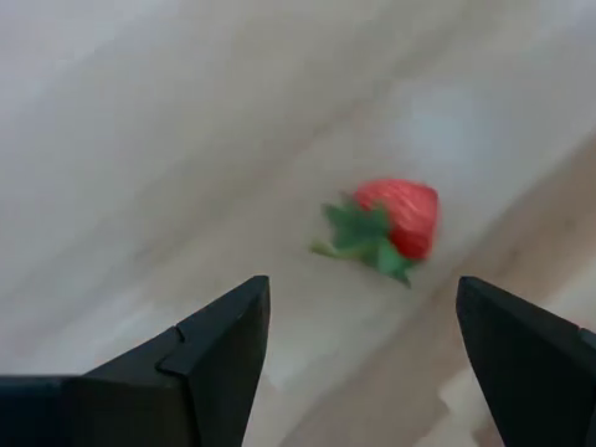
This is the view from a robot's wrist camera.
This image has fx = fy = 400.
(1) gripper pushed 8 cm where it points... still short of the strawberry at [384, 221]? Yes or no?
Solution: no
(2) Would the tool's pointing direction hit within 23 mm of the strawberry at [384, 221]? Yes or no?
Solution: yes
